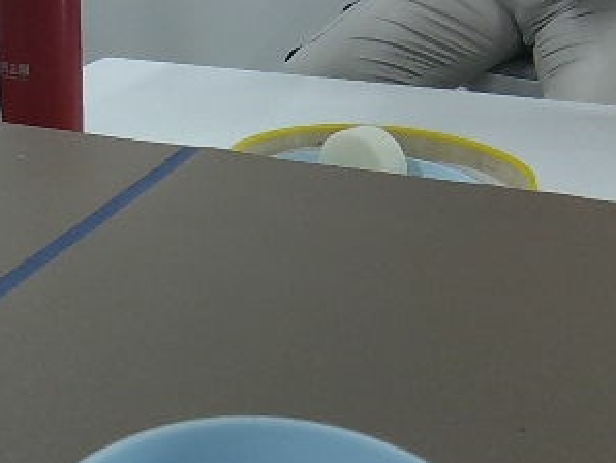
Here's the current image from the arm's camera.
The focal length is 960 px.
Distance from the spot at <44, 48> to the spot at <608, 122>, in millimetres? ~652 millimetres
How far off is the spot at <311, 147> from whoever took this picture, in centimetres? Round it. ~77 centimetres
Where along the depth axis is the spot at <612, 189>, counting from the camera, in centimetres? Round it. ~88 centimetres
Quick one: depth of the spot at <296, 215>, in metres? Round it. ~0.48 metres
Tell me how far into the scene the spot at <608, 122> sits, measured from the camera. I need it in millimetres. ~1098 millimetres
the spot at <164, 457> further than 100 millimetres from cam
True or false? true
